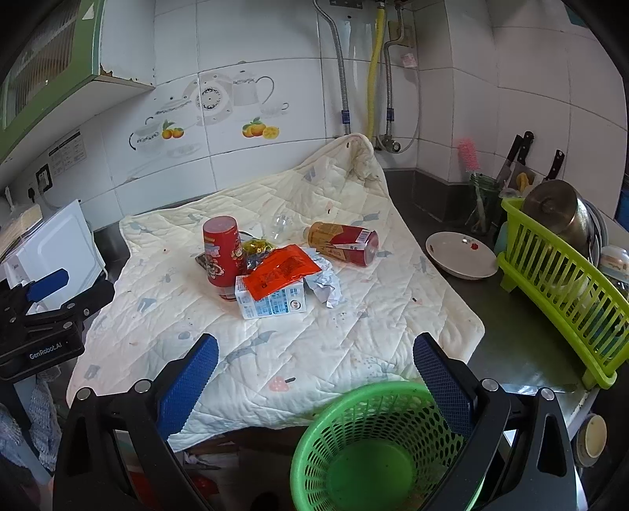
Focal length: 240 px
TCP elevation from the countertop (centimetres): 19.4
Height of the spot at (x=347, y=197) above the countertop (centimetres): 7.2
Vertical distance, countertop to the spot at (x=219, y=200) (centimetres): 9.1
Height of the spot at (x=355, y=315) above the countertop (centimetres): 0.0
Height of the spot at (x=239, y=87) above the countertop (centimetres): 39.2
